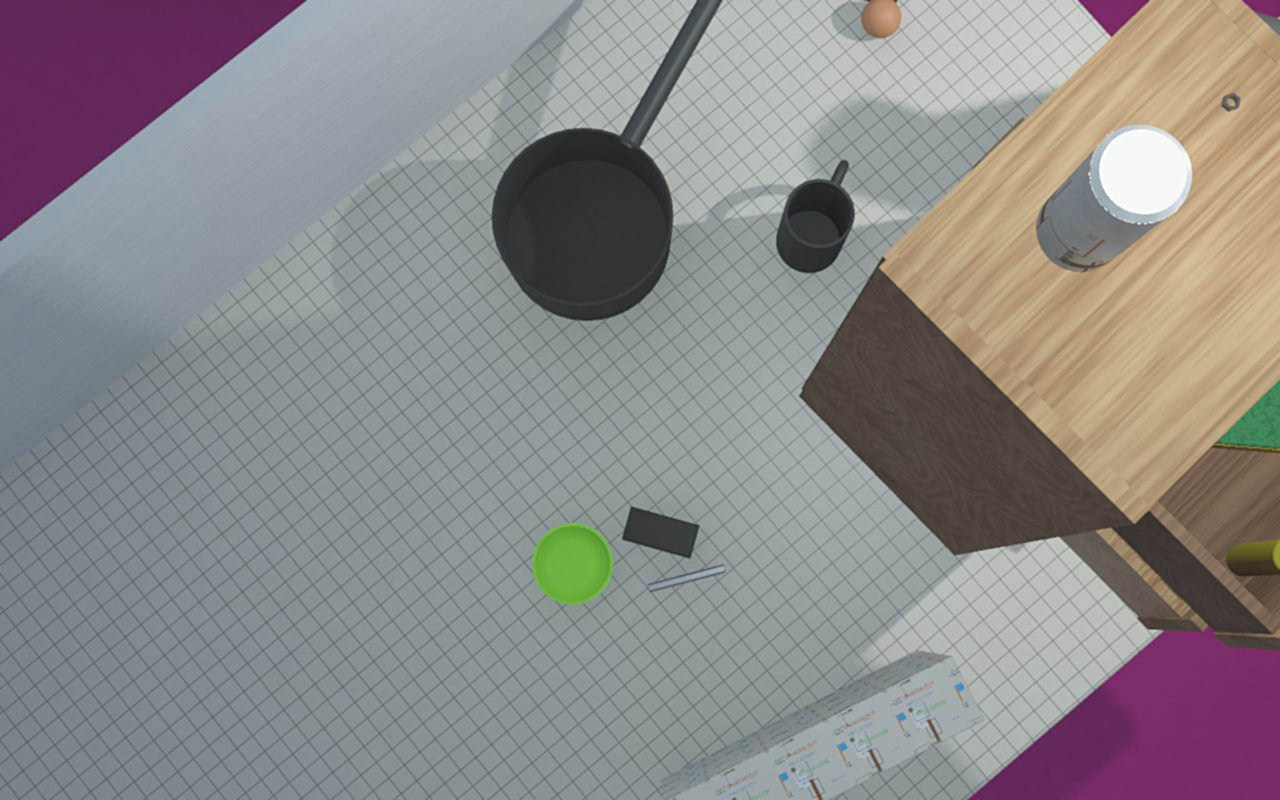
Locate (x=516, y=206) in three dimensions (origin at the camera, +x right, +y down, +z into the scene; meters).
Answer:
(-0.122, -0.192, 1.598)

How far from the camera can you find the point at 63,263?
128.4 cm

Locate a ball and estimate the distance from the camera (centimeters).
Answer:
(881,18), 158.0 centimeters

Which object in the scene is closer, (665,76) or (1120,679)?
(665,76)

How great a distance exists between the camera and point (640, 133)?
4.959 feet

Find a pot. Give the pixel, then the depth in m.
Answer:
[594,205], 1.596 m

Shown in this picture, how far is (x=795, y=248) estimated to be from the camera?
4.948ft

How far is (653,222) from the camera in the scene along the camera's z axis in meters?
1.593

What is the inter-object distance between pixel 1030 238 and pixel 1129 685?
1659mm

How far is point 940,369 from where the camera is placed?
1.045 meters

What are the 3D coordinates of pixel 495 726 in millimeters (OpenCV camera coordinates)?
(-138, 311, 1537)

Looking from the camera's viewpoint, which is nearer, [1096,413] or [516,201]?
[1096,413]

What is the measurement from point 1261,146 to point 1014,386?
213mm

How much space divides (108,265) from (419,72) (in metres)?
0.329

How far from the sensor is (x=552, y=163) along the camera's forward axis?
158.8 centimetres

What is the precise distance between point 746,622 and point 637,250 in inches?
14.88

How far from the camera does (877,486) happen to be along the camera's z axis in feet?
5.120

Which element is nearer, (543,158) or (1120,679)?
(543,158)

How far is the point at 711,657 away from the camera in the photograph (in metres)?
1.542
